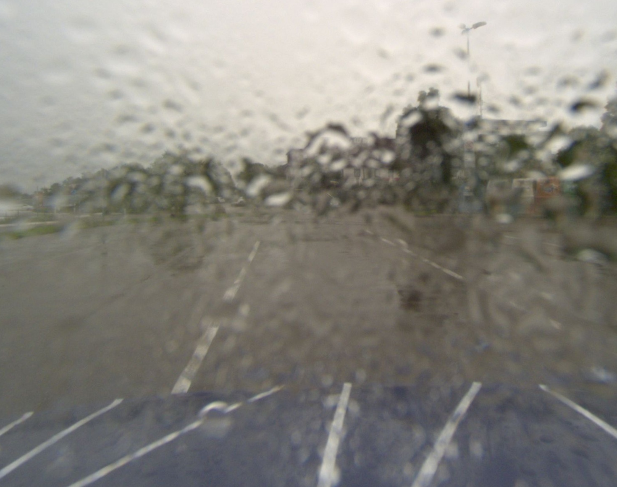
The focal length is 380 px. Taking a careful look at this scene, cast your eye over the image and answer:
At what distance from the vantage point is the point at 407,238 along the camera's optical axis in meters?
12.2

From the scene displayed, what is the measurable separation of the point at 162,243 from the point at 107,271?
417 centimetres

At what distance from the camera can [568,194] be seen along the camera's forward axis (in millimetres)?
15332

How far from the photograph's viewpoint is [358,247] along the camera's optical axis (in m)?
10.7

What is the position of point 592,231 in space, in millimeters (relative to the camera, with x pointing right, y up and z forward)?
(12081, 464, 15121)

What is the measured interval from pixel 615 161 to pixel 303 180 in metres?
48.0

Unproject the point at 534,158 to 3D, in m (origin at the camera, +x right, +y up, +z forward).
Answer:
(19.45, 7.16, 30.26)

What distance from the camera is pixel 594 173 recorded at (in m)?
14.6

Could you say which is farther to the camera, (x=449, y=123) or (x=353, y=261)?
(x=449, y=123)

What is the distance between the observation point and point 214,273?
8.21m

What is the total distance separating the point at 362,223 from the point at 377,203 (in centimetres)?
2879

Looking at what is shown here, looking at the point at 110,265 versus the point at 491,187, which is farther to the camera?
the point at 491,187

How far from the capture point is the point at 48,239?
586 inches

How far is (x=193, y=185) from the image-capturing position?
99.8 feet

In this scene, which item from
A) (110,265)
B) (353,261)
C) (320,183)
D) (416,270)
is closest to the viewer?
(416,270)

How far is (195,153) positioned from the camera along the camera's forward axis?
29.1 metres

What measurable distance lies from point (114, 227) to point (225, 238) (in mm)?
7890

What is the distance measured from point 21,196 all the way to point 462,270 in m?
47.4

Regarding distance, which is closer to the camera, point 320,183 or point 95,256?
point 95,256

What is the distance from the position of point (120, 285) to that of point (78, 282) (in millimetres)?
1029

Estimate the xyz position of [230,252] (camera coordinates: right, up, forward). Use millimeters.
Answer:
(-2059, -196, 10881)

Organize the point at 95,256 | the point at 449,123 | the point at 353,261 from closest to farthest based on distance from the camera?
the point at 353,261 → the point at 95,256 → the point at 449,123

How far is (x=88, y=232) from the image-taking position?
17192mm
